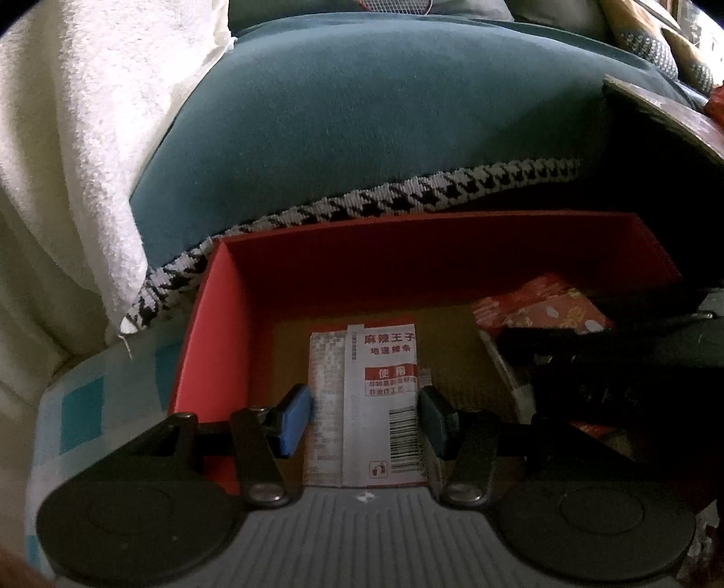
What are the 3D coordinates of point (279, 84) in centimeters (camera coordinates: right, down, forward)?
(-5.3, -14.7, 17.5)

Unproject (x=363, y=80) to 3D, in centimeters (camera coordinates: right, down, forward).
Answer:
(0.0, -15.0, 17.9)

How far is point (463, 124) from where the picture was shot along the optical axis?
0.195 metres

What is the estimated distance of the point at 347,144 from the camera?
185mm

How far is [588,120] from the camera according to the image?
0.202 metres

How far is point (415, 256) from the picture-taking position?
0.637 ft

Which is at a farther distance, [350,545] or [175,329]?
[175,329]

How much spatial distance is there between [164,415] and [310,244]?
5.55 inches

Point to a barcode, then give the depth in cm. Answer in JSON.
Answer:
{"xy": [403, 441], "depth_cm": 14.0}

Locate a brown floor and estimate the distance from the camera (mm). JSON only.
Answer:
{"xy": [283, 350], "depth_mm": 207}

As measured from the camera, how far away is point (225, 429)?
0.298ft

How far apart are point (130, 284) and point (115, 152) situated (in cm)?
6.2

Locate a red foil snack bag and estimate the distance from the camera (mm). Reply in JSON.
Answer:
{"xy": [552, 310], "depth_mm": 170}

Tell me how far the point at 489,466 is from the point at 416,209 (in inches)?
6.24

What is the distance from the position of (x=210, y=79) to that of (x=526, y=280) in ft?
0.881

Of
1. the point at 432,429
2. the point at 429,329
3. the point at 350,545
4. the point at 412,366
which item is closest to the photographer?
the point at 350,545

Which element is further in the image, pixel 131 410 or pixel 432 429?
pixel 131 410

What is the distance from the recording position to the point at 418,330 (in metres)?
0.210

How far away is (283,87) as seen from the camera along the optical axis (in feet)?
0.575

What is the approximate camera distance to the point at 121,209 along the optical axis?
11.5 centimetres
